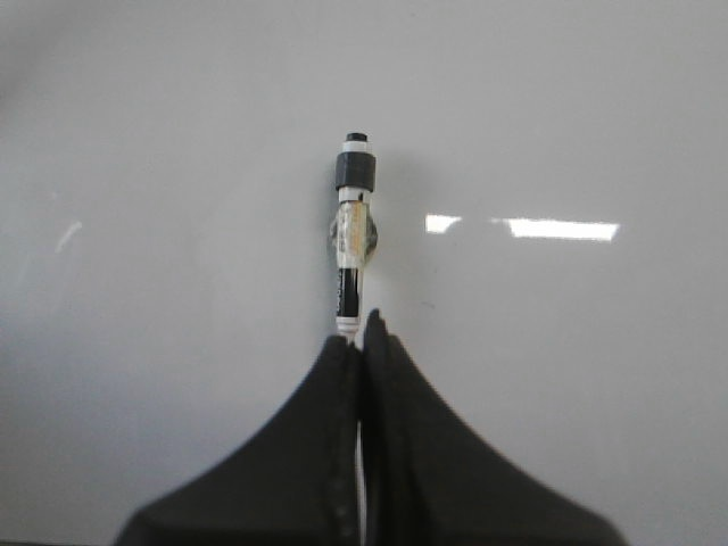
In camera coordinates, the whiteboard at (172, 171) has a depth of 0.378 metres.
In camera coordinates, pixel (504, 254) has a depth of 0.357 metres.
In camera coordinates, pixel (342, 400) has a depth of 0.094 metres.
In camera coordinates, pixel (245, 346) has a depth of 0.365 metres.
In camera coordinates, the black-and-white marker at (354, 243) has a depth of 0.336 metres.
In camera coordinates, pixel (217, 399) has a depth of 0.364 metres.
